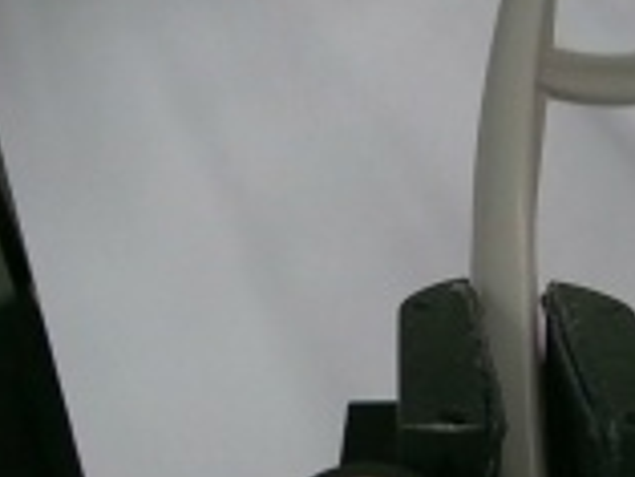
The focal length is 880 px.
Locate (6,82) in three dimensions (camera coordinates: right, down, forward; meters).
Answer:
(-0.108, -0.054, 0.332)

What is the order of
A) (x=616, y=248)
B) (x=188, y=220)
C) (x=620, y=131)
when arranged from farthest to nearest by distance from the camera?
(x=188, y=220) → (x=620, y=131) → (x=616, y=248)

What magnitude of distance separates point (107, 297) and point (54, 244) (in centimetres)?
3.0

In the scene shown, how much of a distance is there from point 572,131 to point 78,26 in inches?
7.43

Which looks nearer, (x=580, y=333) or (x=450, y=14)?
(x=580, y=333)

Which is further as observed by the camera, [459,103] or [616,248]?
[459,103]

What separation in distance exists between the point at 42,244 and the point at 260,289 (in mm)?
75

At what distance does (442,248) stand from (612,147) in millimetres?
58

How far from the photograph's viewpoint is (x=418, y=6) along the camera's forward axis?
30.3 centimetres

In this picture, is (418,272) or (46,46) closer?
(418,272)

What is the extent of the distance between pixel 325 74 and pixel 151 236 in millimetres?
77

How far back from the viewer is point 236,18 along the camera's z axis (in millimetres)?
321

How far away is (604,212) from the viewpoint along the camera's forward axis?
9.23 inches

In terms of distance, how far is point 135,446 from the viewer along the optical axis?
229mm

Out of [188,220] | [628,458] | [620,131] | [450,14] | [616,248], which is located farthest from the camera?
[450,14]

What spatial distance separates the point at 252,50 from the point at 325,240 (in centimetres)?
8.8

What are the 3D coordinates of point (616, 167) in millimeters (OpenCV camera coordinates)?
(85, -20, 242)

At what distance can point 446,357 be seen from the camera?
8.4 centimetres

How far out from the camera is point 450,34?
29.1cm

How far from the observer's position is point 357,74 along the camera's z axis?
0.950ft

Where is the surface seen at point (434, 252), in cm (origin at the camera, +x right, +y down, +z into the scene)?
(3.3, 0.4, 24.1)

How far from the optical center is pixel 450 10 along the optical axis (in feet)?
0.977

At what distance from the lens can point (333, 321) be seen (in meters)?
0.236
